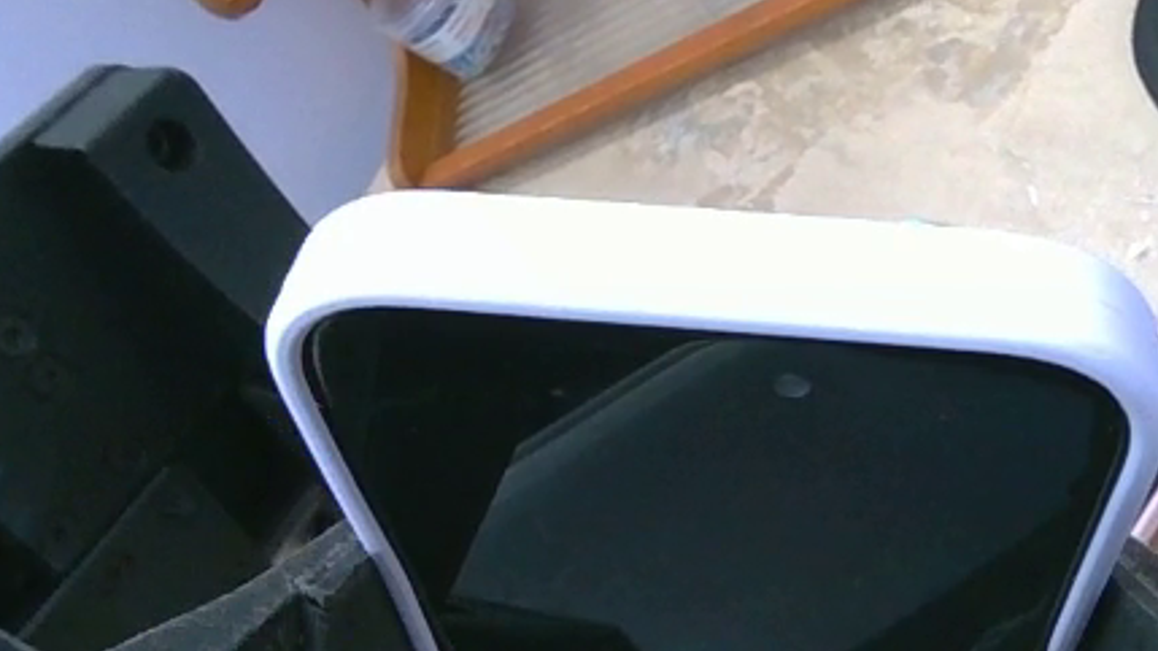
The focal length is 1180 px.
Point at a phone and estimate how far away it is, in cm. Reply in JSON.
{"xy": [740, 468], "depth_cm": 10.3}
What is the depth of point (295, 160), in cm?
70.2
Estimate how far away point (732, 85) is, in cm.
56.8
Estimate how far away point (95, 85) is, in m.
0.170
